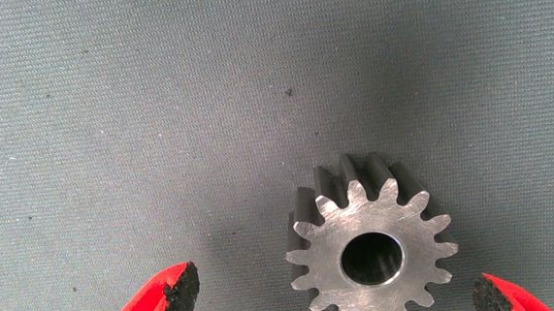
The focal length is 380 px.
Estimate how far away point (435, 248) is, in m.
0.096
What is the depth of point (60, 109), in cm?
10.3
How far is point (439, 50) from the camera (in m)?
0.097
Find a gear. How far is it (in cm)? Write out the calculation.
Location: (370, 253)
Edges: (309, 189), (421, 305)
Size in pixels = sqrt((421 - 309)**2 + (305 - 189)**2) = 161 px
Real size ~ 4.4 cm
Depth = focal length * real size / size in pixels = 380 * 4.4 / 161 = 10.4 cm
